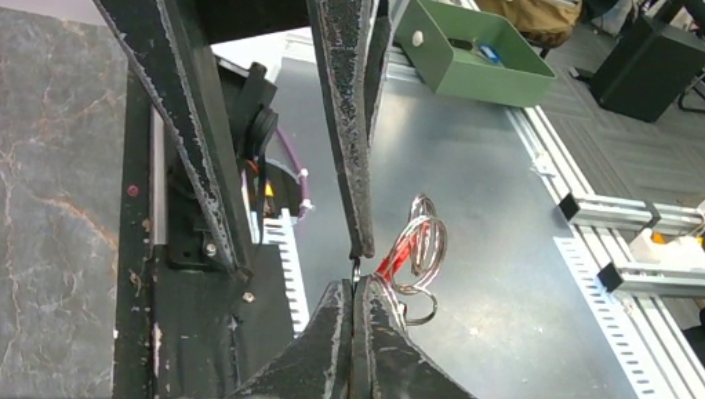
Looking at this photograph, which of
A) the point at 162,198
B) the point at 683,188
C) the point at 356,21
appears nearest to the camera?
the point at 356,21

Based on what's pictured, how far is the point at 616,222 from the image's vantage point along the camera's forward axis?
2.554 ft

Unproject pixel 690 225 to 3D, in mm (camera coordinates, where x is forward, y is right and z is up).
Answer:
(834, 480, -37)

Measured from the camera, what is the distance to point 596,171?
2569 millimetres

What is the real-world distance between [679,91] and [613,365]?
2911mm

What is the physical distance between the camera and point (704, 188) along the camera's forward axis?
286.4 centimetres

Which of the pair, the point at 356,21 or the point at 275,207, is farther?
the point at 275,207

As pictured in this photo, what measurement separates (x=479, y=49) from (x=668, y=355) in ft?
1.886

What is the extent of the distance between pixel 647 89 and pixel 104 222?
10.210ft

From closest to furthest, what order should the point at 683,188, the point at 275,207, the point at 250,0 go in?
the point at 250,0
the point at 275,207
the point at 683,188

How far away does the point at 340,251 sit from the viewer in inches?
22.87

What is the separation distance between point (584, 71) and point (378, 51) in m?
3.466

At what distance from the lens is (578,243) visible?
738 millimetres

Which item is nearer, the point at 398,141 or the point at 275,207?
the point at 275,207

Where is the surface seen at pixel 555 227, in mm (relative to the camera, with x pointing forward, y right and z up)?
(744, 255, -35)

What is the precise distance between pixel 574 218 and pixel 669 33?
8.511 feet

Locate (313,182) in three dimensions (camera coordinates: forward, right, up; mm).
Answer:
(636, -41, 17)

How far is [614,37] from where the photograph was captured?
3.889 meters

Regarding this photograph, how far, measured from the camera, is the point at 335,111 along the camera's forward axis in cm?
13.3

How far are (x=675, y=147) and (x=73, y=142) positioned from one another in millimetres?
3185

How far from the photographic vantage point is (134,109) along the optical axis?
24.33 inches

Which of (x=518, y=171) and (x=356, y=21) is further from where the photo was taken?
(x=518, y=171)

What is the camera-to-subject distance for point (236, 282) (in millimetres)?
511
